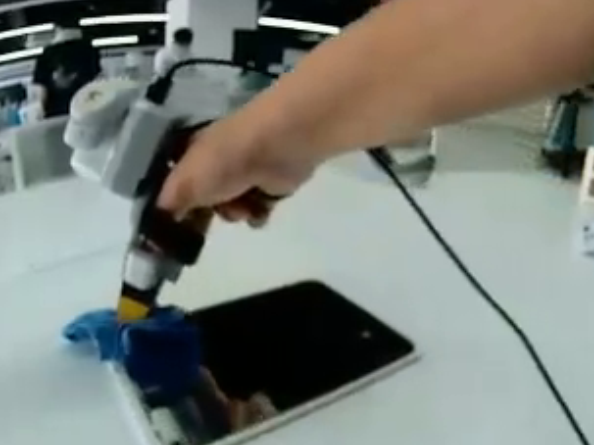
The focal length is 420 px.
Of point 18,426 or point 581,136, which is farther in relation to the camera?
point 581,136

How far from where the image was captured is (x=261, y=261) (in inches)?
20.41

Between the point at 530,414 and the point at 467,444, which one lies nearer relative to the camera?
the point at 467,444

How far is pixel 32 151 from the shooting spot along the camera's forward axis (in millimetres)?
1627

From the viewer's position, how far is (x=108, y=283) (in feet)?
1.487

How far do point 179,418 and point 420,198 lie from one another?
72.6cm

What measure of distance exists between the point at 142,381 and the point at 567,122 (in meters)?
2.326

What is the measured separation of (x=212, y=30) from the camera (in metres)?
5.063

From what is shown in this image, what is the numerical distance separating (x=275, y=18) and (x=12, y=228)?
5.366m

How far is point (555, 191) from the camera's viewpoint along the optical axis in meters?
1.200

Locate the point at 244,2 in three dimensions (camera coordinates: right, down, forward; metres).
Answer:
(-0.673, -3.036, 5.086)

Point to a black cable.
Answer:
(520, 334)

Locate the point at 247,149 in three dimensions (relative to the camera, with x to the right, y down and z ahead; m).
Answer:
(-0.029, -0.045, 0.251)

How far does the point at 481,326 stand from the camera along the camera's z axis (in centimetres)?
39.2

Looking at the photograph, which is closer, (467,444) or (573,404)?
(467,444)

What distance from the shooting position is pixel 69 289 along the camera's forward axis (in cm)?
43.8

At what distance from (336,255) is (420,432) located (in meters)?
0.308

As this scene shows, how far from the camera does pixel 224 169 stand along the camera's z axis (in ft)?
0.841
